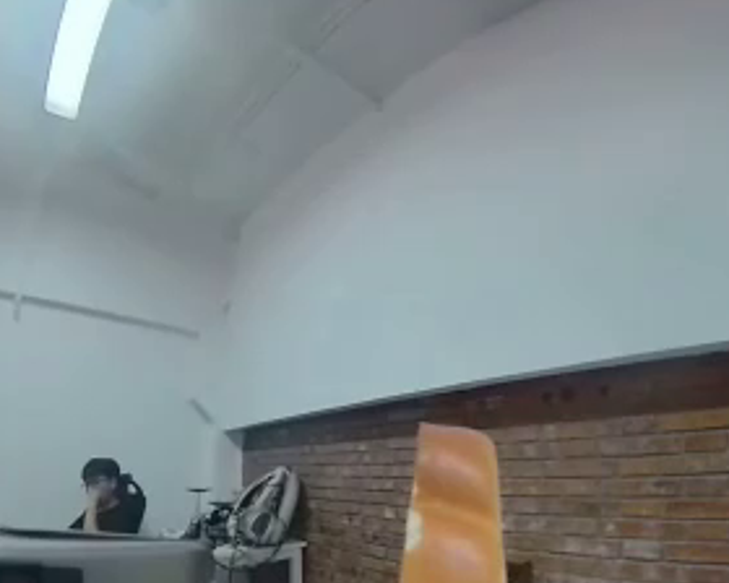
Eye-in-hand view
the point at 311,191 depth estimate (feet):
7.9
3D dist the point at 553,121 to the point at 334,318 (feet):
3.9
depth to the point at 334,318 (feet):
6.1
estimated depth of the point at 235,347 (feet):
8.9
